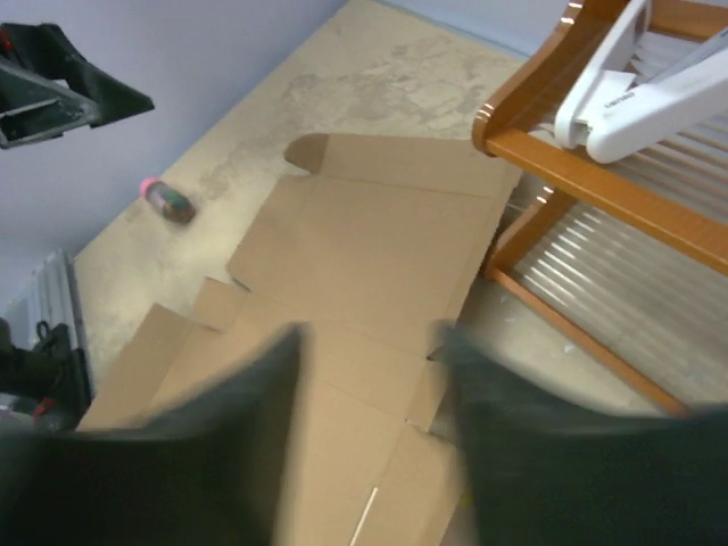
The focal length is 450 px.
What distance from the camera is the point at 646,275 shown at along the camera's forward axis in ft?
1.195

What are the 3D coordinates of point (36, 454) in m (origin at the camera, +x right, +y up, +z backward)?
(-0.025, -0.013, -0.032)

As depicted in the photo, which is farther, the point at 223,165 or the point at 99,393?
the point at 223,165

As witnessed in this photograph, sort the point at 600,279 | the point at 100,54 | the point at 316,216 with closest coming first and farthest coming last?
the point at 600,279, the point at 316,216, the point at 100,54

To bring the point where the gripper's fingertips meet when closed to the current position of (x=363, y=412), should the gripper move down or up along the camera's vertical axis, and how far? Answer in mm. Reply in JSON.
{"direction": "down", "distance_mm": 110}

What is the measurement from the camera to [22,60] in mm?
404

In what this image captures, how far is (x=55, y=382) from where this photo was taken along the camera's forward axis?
62.9 centimetres

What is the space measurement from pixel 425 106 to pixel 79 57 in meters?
0.387

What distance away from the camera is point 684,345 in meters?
0.331

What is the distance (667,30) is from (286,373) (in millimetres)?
300

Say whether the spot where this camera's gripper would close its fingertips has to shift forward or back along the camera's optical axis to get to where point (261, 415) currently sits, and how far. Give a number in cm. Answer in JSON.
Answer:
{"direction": "back", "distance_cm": 7.6}

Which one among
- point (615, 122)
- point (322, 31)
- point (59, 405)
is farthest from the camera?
point (322, 31)

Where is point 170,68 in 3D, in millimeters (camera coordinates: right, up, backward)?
(-336, 350, -736)

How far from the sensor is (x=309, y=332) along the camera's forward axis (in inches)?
19.33

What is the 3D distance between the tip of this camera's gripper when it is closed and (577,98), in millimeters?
193

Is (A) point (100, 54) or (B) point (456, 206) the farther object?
(A) point (100, 54)

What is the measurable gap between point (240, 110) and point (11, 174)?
38.0cm

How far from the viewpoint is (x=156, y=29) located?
695mm

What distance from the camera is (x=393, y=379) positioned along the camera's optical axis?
424mm

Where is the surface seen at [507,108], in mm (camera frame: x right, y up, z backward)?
(89, 111, -289)

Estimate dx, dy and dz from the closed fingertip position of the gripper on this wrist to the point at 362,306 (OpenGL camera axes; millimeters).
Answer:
(-9, -13, -327)

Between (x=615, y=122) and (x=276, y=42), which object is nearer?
(x=615, y=122)

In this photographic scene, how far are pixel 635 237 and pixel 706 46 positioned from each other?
17.5 centimetres

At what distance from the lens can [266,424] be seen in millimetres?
67

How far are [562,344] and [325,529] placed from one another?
1.060ft

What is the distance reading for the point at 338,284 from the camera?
1.656ft

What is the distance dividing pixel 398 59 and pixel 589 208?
1.251ft
